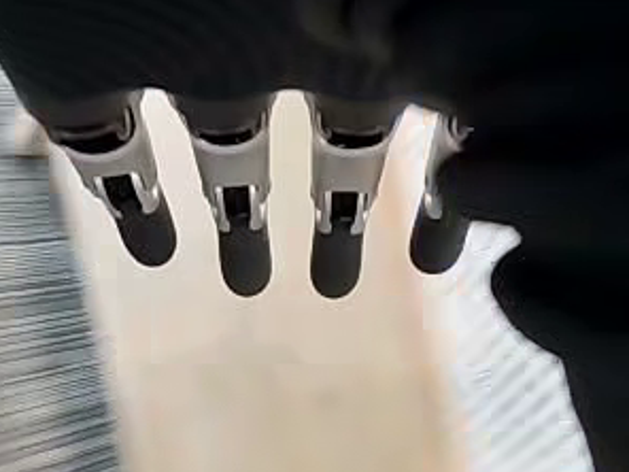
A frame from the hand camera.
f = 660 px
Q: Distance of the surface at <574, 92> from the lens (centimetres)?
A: Close to 6.5 cm.
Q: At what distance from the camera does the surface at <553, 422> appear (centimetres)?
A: Depth: 28.7 cm.
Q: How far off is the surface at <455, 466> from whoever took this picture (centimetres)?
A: 30.7 cm, roughly.
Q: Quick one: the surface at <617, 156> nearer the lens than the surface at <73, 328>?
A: yes
